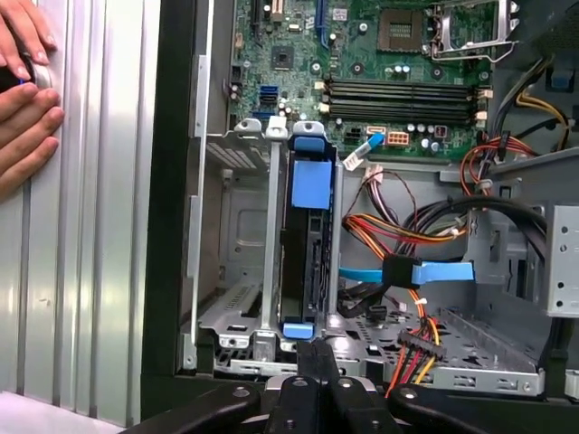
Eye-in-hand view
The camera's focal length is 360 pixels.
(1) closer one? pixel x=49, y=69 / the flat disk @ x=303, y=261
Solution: The flat disk @ x=303, y=261
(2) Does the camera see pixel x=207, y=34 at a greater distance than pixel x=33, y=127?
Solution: No
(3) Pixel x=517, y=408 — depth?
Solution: 7.2 in
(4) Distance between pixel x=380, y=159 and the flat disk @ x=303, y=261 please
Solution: 7.2 in
